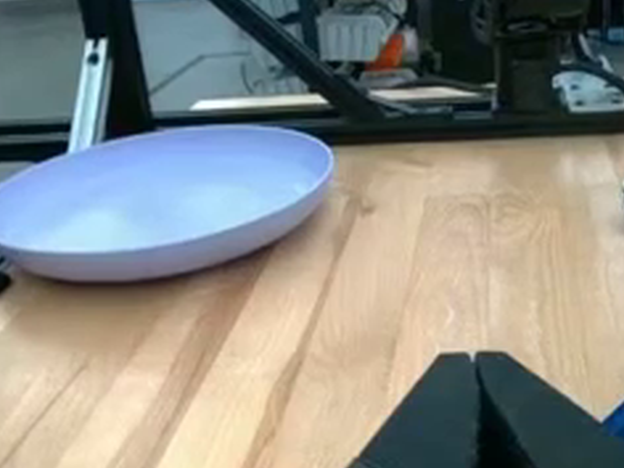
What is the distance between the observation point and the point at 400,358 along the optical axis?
40.3cm

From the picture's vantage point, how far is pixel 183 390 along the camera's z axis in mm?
402

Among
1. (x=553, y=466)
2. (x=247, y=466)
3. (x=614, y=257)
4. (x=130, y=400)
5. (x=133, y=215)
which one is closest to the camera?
(x=553, y=466)

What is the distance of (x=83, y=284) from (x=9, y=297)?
0.043 meters

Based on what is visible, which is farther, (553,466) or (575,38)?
(575,38)

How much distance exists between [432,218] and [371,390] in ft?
0.636

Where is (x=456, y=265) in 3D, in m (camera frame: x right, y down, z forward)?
(0.083, 0.018, 0.483)

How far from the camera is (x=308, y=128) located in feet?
2.342

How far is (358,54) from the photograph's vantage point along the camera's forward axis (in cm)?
261.9

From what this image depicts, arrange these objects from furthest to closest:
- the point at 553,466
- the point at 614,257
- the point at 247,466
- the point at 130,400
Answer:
the point at 614,257 → the point at 130,400 → the point at 247,466 → the point at 553,466

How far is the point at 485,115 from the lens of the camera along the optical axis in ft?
2.249

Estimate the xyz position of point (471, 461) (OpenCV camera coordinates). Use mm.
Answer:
(14, 20, 74)

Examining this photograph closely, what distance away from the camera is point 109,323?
47.1 cm

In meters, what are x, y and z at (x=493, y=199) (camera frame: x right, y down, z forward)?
(0.123, -0.023, 0.566)

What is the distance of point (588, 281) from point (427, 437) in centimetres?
39.5

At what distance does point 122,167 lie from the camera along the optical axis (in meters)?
0.646

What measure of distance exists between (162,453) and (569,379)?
0.179m

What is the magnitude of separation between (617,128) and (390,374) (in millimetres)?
366

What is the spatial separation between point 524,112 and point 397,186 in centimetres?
14.5

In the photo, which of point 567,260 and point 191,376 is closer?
point 191,376

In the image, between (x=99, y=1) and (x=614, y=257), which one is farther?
(x=99, y=1)

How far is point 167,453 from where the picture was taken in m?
0.359

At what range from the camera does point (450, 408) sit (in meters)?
0.085
